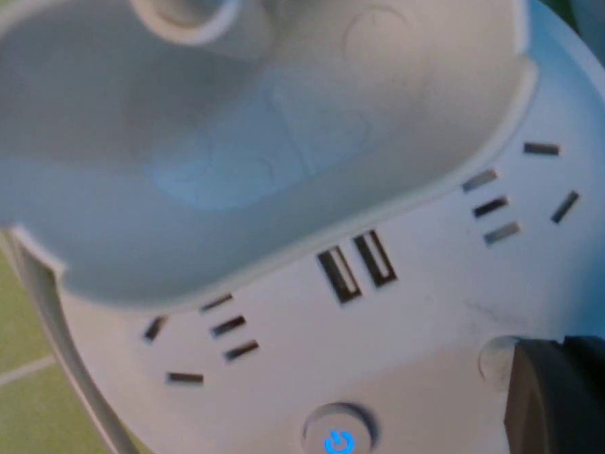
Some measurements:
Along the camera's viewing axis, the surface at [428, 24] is 11.8 centimetres out.
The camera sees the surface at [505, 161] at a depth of 13.3 centimetres.
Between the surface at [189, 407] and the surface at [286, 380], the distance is 2.4 centimetres.
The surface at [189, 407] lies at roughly 14.5 centimetres from the camera.
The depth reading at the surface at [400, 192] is 8.2 centimetres.
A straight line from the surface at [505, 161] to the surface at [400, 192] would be 6.0 centimetres long.
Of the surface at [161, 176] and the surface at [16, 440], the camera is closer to the surface at [161, 176].
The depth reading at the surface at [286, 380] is 14.3 centimetres.
